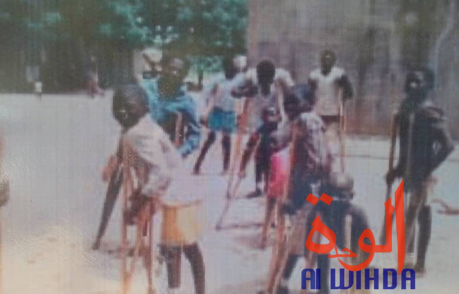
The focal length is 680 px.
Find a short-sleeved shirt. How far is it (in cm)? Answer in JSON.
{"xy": [150, 155], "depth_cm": 392.9}
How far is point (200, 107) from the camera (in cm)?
392.9
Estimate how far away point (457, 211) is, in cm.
399.9
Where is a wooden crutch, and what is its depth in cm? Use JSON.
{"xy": [139, 238], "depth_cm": 395.3}
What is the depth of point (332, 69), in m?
3.923
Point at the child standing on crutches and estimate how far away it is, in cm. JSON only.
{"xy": [143, 165], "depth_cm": 393.2}
